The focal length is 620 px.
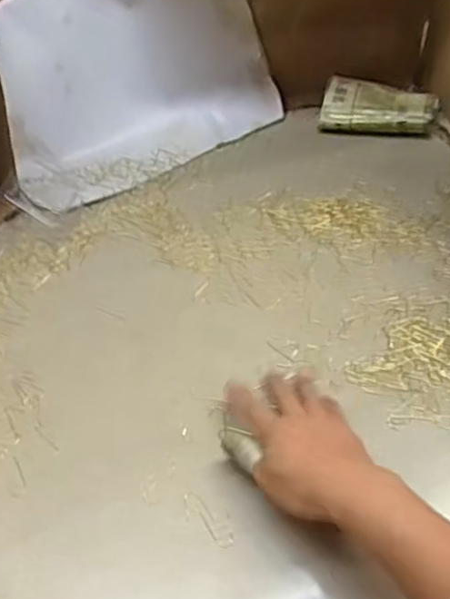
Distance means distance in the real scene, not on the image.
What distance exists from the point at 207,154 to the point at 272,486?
55.6cm

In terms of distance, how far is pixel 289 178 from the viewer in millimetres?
811

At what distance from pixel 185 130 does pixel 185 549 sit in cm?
62.5

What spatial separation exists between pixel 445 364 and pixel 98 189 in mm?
485

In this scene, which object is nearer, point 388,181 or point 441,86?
point 388,181

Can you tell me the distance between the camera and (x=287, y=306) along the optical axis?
24.81 inches

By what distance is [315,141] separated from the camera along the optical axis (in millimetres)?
877

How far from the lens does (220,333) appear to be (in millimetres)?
604

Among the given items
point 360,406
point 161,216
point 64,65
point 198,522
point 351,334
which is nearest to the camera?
point 198,522

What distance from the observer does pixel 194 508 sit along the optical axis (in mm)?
470

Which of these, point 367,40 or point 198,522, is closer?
point 198,522

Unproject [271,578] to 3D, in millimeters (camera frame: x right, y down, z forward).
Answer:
(33, 197, 424)

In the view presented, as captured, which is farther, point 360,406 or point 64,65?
point 64,65

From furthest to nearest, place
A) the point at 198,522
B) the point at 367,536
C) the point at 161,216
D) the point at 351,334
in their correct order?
the point at 161,216 > the point at 351,334 > the point at 198,522 > the point at 367,536

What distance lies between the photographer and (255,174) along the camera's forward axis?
82.4 cm

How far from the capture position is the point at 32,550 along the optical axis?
1.484 feet

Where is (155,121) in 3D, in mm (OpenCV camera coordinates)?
(-101, -257, 914)

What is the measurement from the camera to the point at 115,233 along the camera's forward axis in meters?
0.747

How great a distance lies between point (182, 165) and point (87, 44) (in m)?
0.219

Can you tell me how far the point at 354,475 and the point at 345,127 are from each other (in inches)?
22.93

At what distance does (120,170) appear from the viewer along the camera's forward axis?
852 mm

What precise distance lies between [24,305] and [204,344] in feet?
0.699

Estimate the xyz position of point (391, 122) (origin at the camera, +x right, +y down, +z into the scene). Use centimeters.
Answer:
(21.9, -23.2, 85.1)
